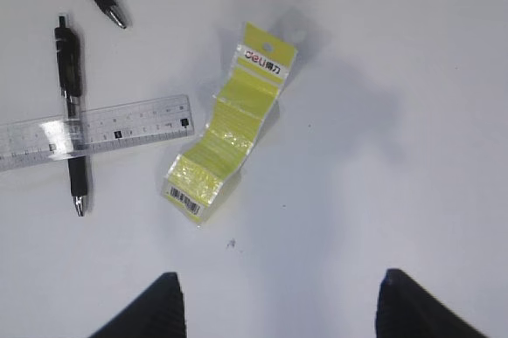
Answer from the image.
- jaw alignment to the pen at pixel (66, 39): left: 148 mm; up: 45 mm
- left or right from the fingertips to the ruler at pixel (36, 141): left
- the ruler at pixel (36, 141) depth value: 336 mm
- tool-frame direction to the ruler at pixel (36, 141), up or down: down
